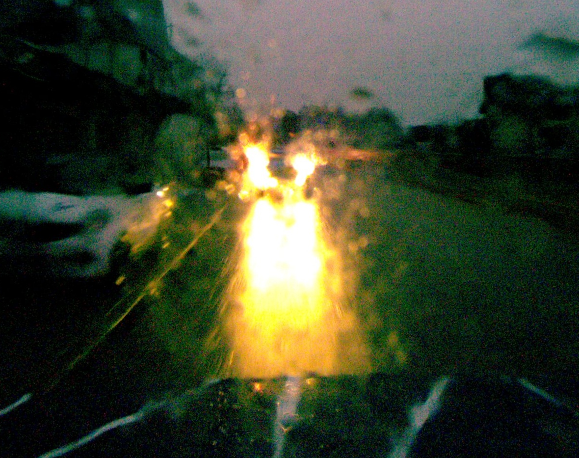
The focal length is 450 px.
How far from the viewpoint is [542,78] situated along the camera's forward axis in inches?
2289

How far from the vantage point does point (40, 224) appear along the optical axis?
190 inches

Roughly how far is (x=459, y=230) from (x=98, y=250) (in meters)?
6.73

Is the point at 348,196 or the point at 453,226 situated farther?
the point at 348,196

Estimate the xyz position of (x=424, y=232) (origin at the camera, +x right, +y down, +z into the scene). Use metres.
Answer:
(2.63, 0.04, 8.89)

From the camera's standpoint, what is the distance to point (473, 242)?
790cm

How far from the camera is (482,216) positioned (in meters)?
10.7

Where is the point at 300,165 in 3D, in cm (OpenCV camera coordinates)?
(33, -218, 1512)

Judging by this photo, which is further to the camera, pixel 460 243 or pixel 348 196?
pixel 348 196

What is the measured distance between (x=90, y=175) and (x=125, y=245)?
92 centimetres

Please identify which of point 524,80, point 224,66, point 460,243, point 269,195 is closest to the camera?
point 460,243

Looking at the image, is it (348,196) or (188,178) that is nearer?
(348,196)

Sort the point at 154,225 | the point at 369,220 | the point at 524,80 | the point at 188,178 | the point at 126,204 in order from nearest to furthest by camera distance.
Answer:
1. the point at 126,204
2. the point at 154,225
3. the point at 369,220
4. the point at 188,178
5. the point at 524,80

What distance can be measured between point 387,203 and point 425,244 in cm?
532

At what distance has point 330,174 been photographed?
26.0 meters

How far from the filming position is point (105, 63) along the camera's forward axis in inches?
622

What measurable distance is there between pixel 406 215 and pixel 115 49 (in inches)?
478

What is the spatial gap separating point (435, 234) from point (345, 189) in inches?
351

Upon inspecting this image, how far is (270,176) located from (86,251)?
10310 millimetres

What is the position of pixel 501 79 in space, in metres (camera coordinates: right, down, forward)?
(29.82, -20.95, 60.15)

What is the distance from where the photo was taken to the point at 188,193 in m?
15.9

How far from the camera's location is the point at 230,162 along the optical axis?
20042mm

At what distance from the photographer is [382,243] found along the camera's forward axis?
8.13 m
